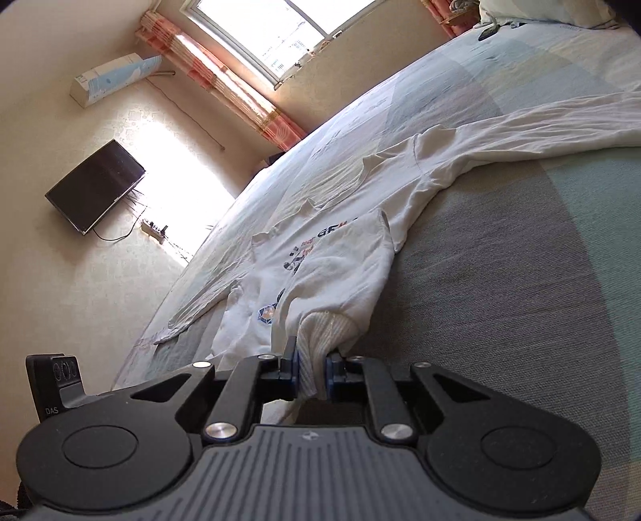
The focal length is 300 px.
Is it point <457, 308> or point <497, 167> that's closer to the camera? Tell me briefly.
Answer: Going with point <457, 308>.
Looking at this photo, would you say point <162, 163> is nearer to the camera than point <235, 428>?
Answer: no
what depth is point <86, 384> at
Tell me briefly.
Answer: 1.33 metres, roughly.
I need to know which of point <97, 84> and point <310, 88> is farther from the camera. Answer in a sentence.
Answer: Point <310, 88> is further away.
